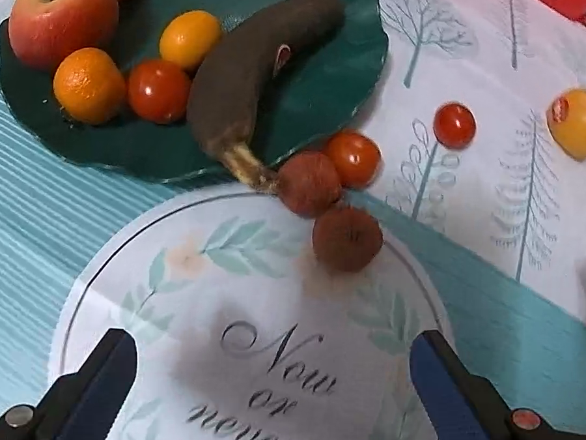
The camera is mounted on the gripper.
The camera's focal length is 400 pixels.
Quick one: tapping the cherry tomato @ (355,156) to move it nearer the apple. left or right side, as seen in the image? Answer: right
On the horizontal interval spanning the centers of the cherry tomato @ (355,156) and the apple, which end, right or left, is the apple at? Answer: left
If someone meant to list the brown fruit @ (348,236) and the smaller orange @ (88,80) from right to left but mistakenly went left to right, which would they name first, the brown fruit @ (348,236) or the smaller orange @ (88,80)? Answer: the smaller orange
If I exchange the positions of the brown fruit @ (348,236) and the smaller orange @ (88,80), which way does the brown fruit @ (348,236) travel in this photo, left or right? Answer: left
